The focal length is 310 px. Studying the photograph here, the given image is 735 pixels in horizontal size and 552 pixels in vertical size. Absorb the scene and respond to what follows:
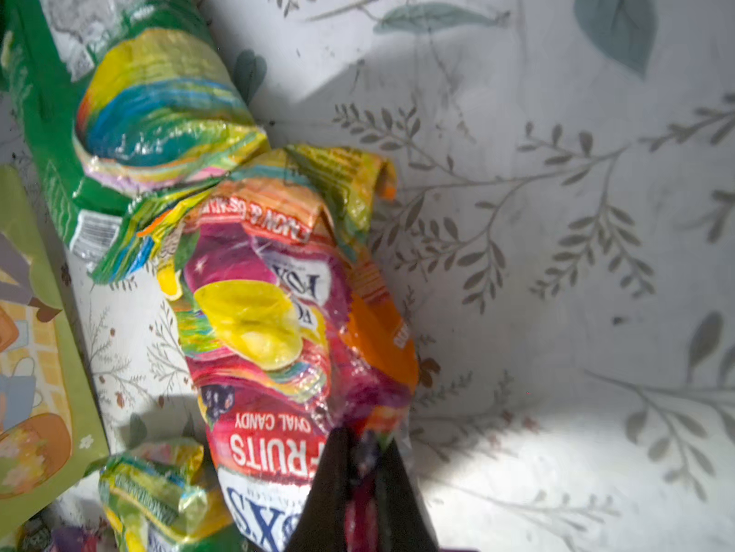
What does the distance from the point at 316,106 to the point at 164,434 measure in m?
0.21

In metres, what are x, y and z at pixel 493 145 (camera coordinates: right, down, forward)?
(0.039, -0.038, 0.095)

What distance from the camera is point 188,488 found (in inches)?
5.88

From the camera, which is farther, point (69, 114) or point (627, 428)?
point (69, 114)

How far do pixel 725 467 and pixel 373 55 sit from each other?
0.15 meters

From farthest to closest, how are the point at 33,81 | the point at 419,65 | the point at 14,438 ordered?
the point at 14,438 > the point at 33,81 > the point at 419,65

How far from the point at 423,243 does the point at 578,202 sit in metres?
0.05

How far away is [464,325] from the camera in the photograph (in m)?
0.11

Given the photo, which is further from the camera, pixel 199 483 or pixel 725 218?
pixel 199 483

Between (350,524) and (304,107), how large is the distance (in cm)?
13.0

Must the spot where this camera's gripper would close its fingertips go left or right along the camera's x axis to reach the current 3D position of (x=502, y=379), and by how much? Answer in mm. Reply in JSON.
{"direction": "right", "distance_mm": 47}

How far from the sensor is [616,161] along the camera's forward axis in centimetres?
8.3

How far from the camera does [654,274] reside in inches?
3.26

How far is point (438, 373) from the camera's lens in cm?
11.3

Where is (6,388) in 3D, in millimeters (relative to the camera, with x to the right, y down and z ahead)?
(-233, 68, 196)

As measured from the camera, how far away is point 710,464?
0.08m

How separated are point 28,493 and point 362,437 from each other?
26.3 cm

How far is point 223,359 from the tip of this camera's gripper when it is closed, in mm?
51

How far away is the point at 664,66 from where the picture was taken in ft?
0.25

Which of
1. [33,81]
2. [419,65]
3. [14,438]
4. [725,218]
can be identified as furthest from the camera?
[14,438]

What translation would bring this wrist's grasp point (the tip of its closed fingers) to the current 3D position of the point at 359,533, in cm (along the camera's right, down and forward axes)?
(0.1, 0.8, -2.1)

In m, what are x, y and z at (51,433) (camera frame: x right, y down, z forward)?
(-0.217, 0.101, 0.211)

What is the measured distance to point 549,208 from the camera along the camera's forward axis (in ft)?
0.30

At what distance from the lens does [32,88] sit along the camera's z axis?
129 mm

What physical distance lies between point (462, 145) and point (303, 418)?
9.3 cm

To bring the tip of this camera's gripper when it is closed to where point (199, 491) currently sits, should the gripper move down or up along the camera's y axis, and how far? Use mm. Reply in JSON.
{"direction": "down", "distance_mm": 48}
